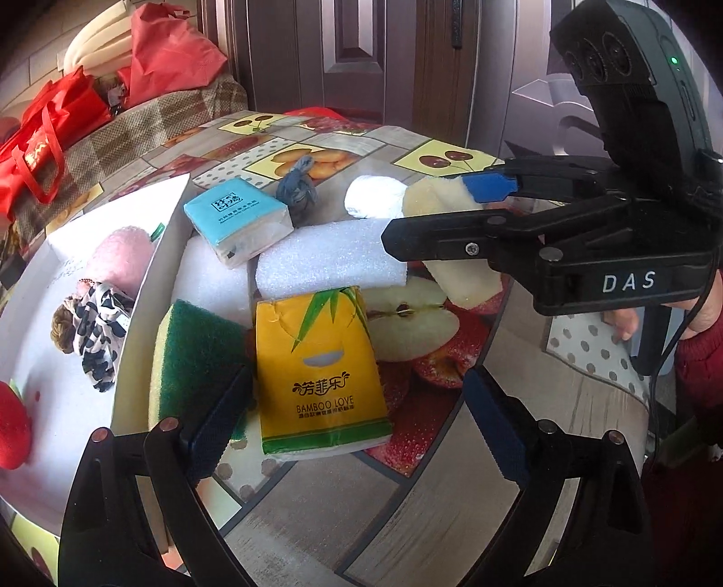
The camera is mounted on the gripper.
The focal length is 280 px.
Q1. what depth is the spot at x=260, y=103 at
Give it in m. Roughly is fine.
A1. 0.65 m

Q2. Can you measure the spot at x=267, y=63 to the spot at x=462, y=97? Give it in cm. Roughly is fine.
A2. 60 cm

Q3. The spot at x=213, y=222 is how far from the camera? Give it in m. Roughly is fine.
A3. 0.15 m

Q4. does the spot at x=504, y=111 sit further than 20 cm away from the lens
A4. Yes

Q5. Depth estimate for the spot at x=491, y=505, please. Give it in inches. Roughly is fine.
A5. 4 in

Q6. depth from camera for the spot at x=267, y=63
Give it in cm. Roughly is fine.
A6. 58 cm

